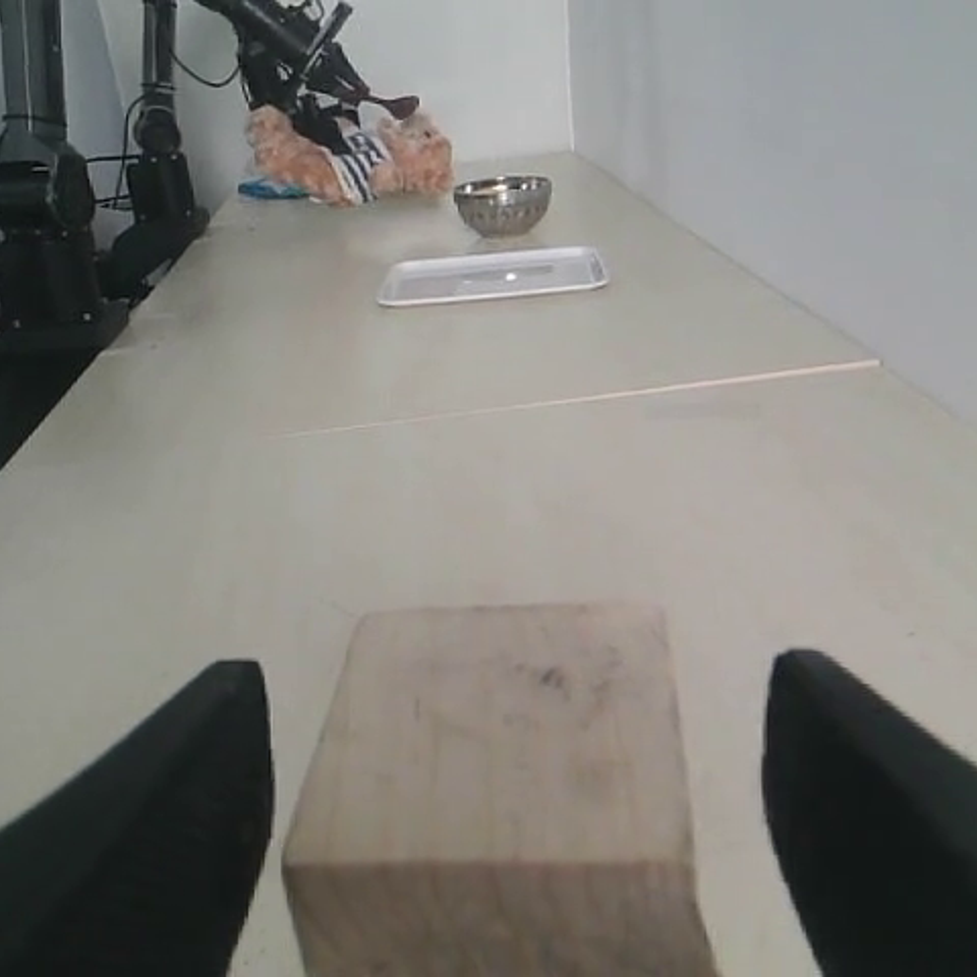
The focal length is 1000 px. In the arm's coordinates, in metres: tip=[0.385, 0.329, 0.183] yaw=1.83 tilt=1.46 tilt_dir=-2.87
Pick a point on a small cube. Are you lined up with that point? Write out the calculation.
Small cube: at (499, 756)
Going straight down, the gripper lands at: (518, 730)
Error right in the picture ≈ -0.002 m
Error up in the picture ≈ -0.005 m
Picture right, in the arm's axes = (cos(yaw), sin(yaw)) = (cos(1.83), sin(1.83)) = (-0.256, 0.967)
Picture up, in the arm's axes = (-sin(yaw), cos(yaw)) = (-0.967, -0.256)
Move = error right · picture right + error up · picture up = -0.002 · (-0.256, 0.967) + (-0.005) · (-0.967, -0.256) = (0.005, -0.001) m
New position = tip + move = (0.385, 0.329) + (0.005, -0.001) = (0.390, 0.328) m
Length of the move = √(0.005² + (-0.001)²) = 0.005 m
Lined up (within 0.02 m)? 0.005 < 0.02, so yes
